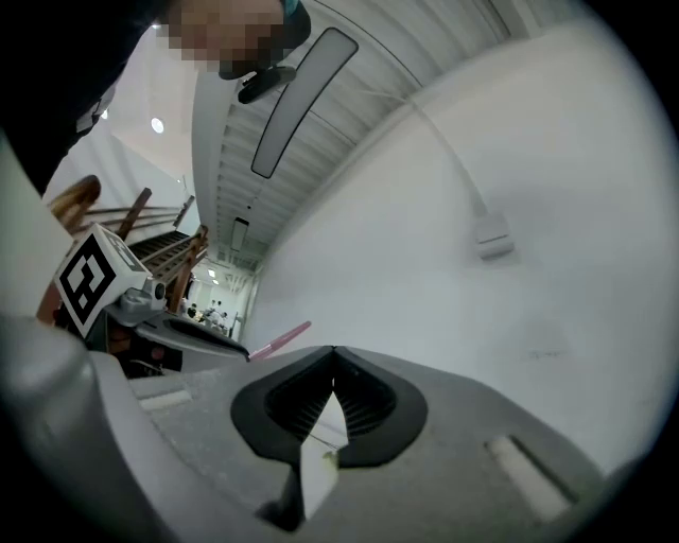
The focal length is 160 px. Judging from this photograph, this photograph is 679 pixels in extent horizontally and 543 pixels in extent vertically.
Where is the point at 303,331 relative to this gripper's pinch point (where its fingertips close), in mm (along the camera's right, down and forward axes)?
(-171, 309, 777)

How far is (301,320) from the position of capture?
956mm

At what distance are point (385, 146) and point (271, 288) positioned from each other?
1.83m

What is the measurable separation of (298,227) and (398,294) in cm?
148.7

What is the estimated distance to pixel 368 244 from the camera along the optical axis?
664mm

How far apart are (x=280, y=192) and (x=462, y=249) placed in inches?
80.07

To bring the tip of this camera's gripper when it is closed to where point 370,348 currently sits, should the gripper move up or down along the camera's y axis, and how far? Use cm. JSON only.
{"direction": "down", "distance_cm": 20.5}

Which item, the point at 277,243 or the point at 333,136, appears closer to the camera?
the point at 333,136

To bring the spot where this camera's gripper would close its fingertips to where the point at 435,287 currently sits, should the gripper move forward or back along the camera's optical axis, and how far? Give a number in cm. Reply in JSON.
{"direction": "forward", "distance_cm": 27.1}

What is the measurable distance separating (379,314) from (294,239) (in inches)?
55.64

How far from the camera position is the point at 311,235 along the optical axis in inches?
50.54

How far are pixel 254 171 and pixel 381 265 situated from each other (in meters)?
1.35

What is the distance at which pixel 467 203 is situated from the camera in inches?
13.88

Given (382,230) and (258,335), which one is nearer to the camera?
(382,230)

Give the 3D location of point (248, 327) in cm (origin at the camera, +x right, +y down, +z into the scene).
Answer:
(-150.9, 101.9, 251.8)

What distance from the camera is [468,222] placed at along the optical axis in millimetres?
342

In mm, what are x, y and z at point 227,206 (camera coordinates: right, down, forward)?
(-1691, -1004, 2143)

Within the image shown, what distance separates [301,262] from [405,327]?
997 millimetres

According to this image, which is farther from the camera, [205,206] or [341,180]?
[205,206]

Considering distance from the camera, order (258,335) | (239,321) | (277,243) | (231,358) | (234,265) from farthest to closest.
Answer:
(234,265) → (239,321) → (277,243) → (258,335) → (231,358)

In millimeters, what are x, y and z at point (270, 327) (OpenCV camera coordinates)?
(-648, 581, 1485)

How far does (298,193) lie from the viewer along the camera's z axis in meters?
1.84

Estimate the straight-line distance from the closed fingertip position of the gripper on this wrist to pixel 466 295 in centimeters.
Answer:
37.4

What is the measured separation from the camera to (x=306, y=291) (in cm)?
103.4

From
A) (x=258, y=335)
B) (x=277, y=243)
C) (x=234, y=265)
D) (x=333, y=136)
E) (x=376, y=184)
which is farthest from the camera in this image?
(x=234, y=265)

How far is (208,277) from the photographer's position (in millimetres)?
3584

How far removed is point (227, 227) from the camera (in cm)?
270.1
